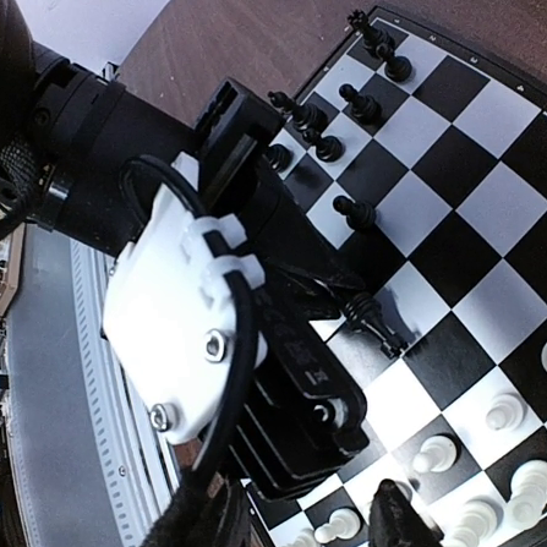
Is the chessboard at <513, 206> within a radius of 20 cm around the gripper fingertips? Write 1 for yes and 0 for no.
1
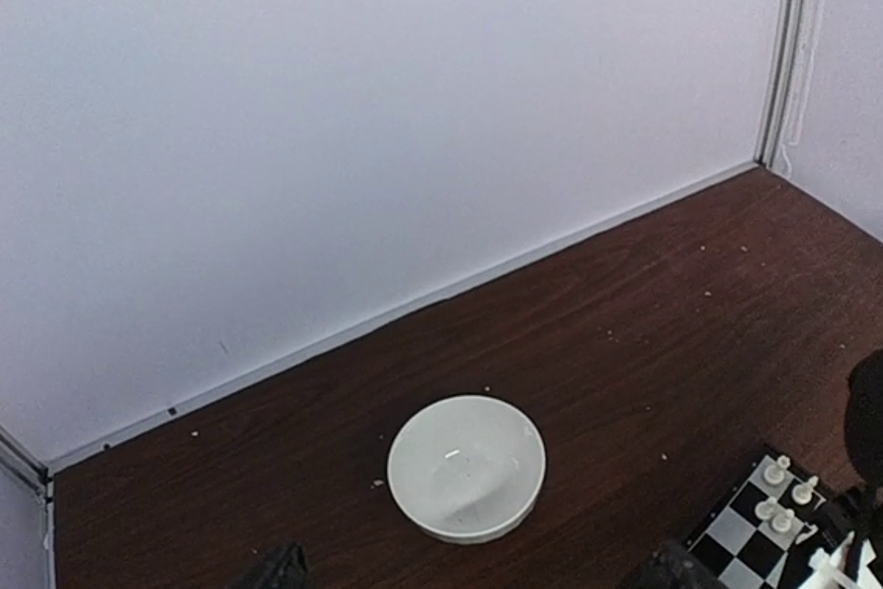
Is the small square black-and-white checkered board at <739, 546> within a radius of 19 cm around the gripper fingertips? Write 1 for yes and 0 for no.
0
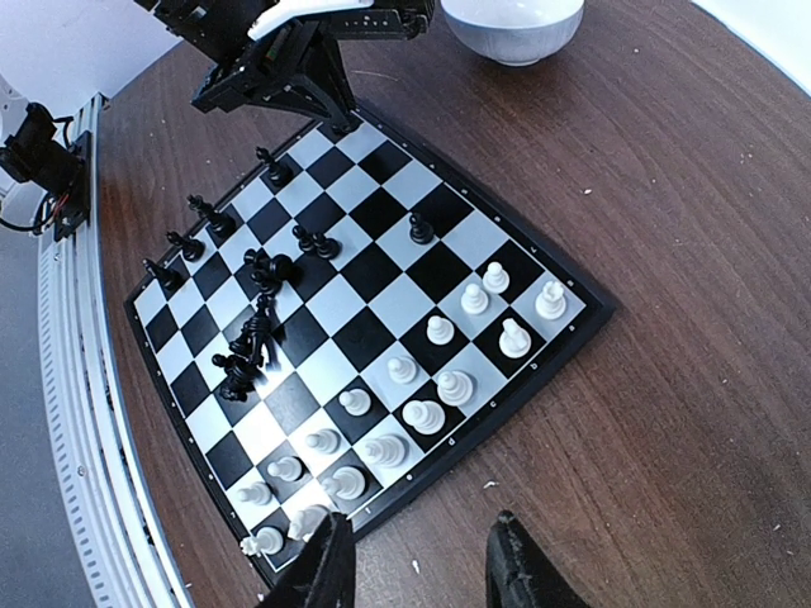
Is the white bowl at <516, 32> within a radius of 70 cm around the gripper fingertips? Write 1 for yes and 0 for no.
1
